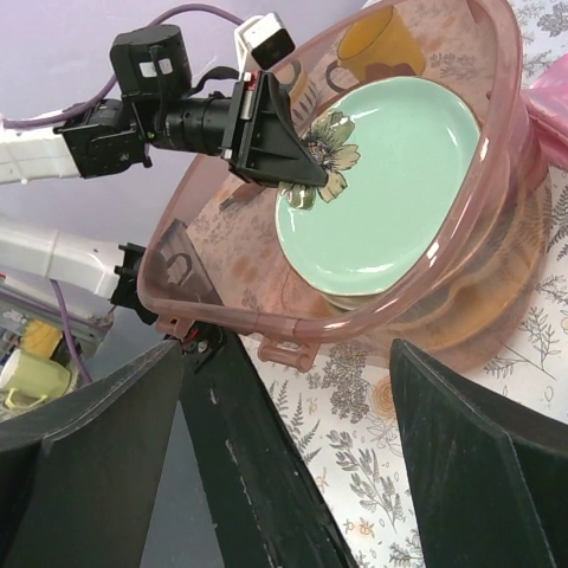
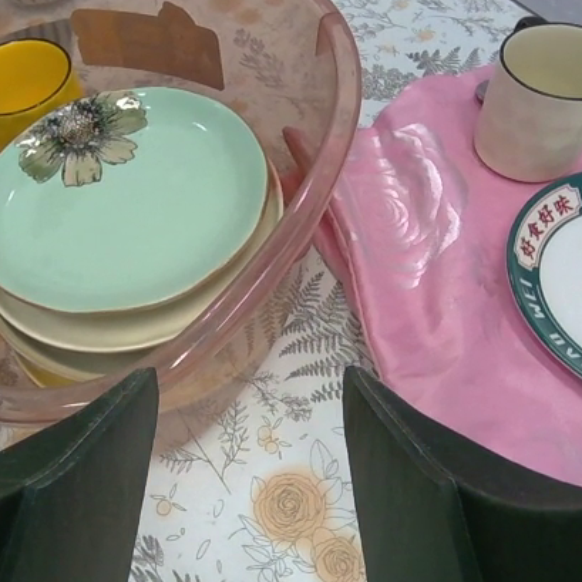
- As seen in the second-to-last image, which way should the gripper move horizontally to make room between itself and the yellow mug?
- left
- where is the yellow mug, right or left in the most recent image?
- left
